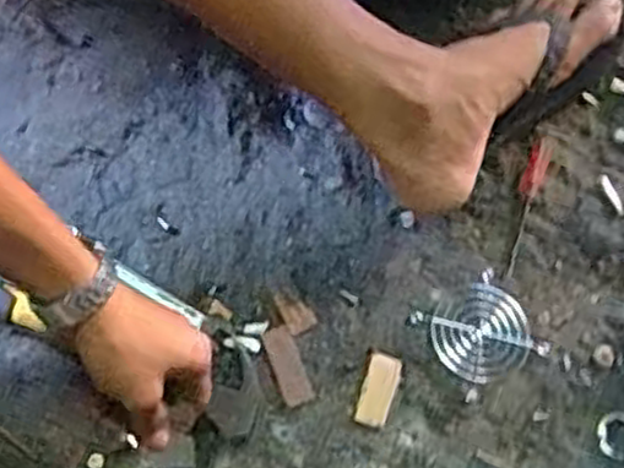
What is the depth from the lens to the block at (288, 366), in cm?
67.8
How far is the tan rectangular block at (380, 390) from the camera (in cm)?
65.8
